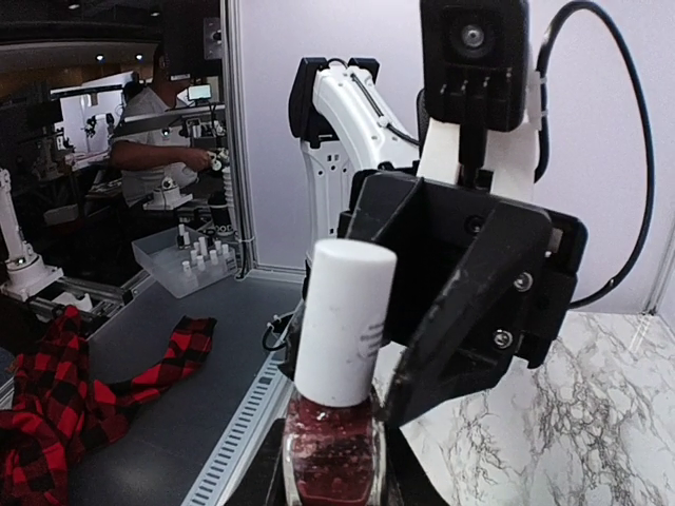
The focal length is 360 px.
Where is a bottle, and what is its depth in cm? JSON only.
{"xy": [333, 453], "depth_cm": 6.2}
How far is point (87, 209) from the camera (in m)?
2.71
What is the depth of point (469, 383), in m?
0.10
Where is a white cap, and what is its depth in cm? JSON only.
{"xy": [352, 271], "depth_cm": 6.2}
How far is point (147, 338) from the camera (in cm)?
61.3
